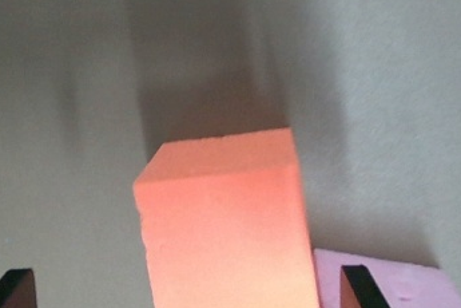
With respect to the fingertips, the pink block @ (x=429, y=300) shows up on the right side of the frame.
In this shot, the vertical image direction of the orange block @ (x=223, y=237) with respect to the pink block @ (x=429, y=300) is up.
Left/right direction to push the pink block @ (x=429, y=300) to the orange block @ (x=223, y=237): left.
